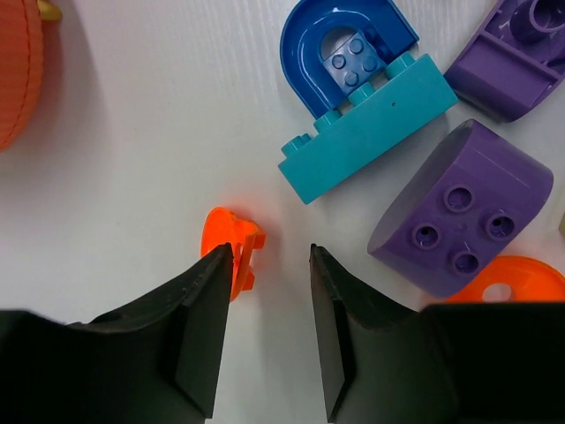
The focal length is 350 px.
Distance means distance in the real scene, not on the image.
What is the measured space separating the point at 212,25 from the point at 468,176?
0.408 ft

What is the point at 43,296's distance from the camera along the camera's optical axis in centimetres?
23.1

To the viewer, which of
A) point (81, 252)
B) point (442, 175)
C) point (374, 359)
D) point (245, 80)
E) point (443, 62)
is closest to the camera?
point (374, 359)

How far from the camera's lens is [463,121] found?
0.424ft

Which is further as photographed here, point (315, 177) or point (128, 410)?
point (315, 177)

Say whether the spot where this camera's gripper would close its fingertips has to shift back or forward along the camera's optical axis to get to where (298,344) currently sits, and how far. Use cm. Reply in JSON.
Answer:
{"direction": "forward", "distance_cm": 4.1}

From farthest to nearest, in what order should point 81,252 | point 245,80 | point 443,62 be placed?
point 81,252, point 245,80, point 443,62

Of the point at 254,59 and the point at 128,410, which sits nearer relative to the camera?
the point at 128,410

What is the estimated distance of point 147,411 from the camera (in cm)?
6.7

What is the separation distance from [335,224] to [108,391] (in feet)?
0.410

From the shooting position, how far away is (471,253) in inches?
4.44

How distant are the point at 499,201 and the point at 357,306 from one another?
0.204 feet

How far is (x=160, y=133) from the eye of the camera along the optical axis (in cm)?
17.5

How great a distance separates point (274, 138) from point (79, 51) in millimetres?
110

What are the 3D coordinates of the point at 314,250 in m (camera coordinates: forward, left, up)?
(0.145, -0.012, -0.016)

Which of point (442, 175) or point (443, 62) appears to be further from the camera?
point (443, 62)

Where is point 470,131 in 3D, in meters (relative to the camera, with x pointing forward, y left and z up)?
(0.114, -0.061, 0.027)

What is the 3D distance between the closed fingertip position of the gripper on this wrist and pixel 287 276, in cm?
3.5

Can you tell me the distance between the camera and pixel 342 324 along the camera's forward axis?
2.96 inches

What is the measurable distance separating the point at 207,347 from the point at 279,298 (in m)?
0.082

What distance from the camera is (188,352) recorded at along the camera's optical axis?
3.37 inches

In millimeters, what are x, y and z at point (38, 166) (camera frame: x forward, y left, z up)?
(201, 145, 27)

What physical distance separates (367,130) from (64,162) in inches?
6.78

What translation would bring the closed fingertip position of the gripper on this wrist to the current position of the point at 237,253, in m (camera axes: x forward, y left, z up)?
(0.008, 0.015, 0.000)

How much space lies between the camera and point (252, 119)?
0.161 metres

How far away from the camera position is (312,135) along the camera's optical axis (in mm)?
156

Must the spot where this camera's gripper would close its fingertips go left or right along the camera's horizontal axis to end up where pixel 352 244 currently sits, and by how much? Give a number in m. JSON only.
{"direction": "right", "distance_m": 0.039}
